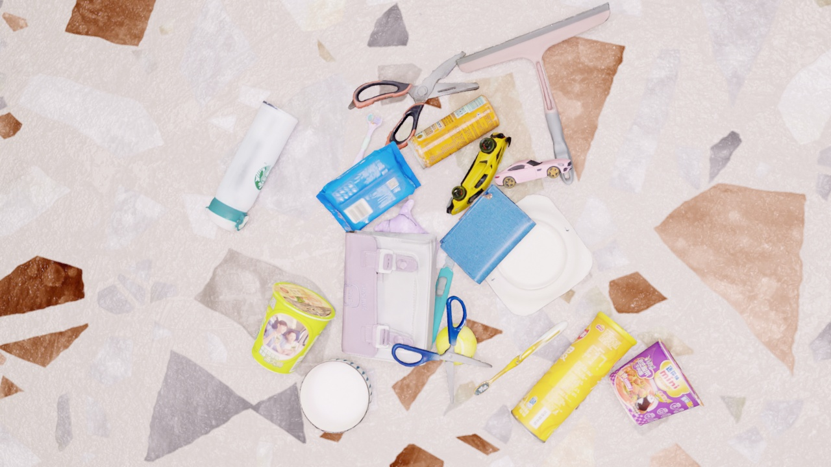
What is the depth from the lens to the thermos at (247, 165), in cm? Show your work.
Opposite edges: (281, 109), (220, 226)
Real size across the line of sight ≈ 22.5 cm
Size in the image = √((281 - 220)² + (226 - 109)²) = 132 px
Focal length ≈ 600 px
Depth = focal length · real size / size in the image = 600 · 22.5 / 132 = 102.3 cm
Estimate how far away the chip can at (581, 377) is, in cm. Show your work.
Opposite edges: (618, 324), (525, 428)
Real size across the line of sight ≈ 21.4 cm
Size in the image = √((618 - 525)² + (428 - 324)²) = 140 px
Depth = focal length · real size / size in the image = 600 · 21.4 / 140 = 91.7 cm
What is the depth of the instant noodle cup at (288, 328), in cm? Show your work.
Opposite edges: (307, 288), (279, 373)
Real size across the line of sight ≈ 14.8 cm
Size in the image = √((307 - 279)² + (373 - 288)²) = 89 px
Depth = focal length · real size / size in the image = 600 · 14.8 / 89 = 99.8 cm
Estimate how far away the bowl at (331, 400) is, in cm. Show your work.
Opposite edges: (335, 359), (335, 433)
Real size across the line of sight ≈ 12.2 cm
Size in the image = 433 - 359 = 74 px
Depth = focal length · real size / size in the image = 600 · 12.2 / 74 = 98.9 cm
